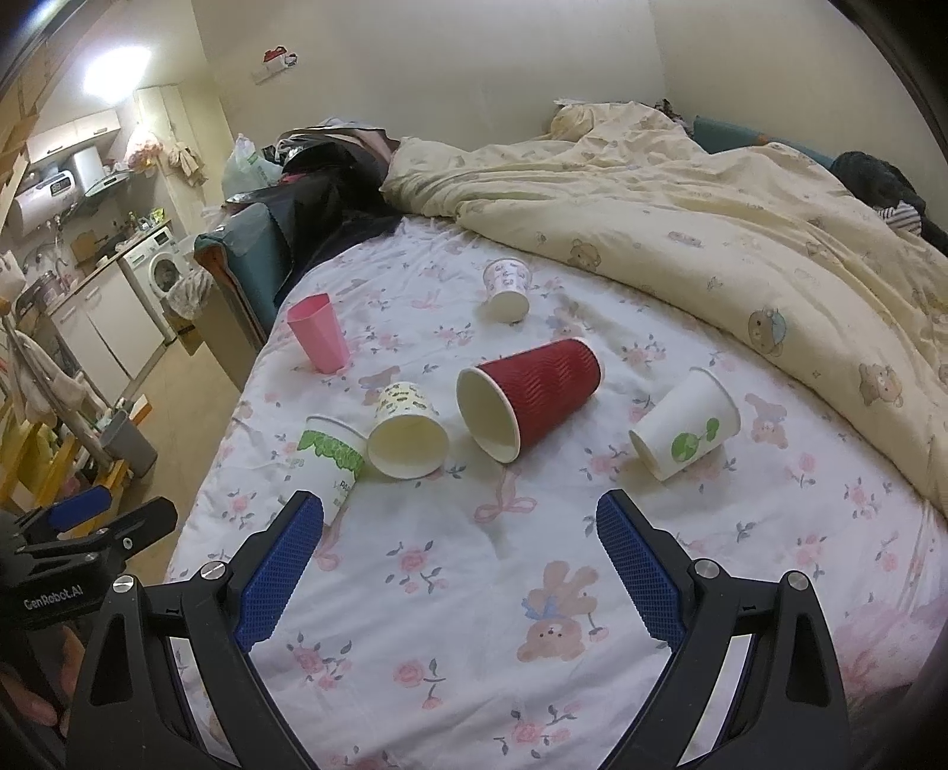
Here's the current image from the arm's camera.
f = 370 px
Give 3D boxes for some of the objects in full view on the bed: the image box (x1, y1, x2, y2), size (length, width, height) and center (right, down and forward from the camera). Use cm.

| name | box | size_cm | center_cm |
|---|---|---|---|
| small white paper cup | [629, 367, 741, 481] | [8.6, 5.5, 7.1] | [16.9, 4.2, 25.9] |
| red paper cup | [456, 339, 603, 463] | [13.4, 7.4, 8.1] | [5.9, 1.1, 31.5] |
| small white paper cup | [367, 382, 449, 479] | [7.4, 6.0, 6.8] | [-5.2, 4.1, 32.0] |

